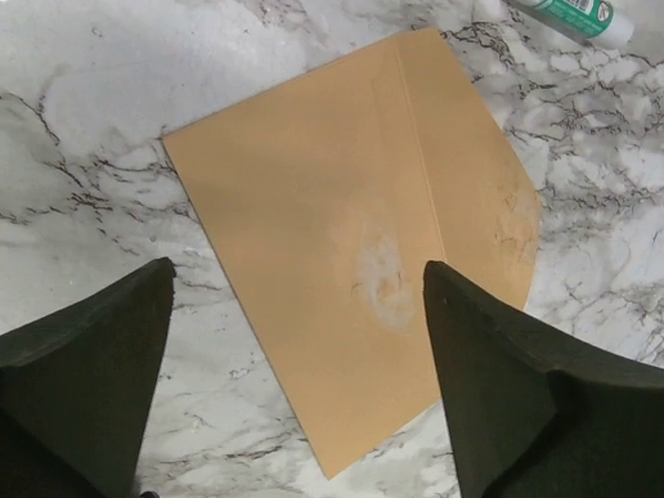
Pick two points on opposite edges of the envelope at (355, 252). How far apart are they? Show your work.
Physical size ≈ 15.5 cm
Edges: (244, 308), (524, 169)
Apparent size = √((524 - 244)² + (308 - 169)²) = 313 px
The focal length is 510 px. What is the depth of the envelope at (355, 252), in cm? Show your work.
Depth = focal length · physical size / apparent size = 510 · 15.5 / 313 = 25.3 cm
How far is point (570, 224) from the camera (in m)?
0.324
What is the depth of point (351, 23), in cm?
21.2
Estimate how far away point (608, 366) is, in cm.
7.4
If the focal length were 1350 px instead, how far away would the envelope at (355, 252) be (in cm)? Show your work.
Depth = focal length · physical size / apparent size = 1350 · 15.5 / 313 = 66.9 cm
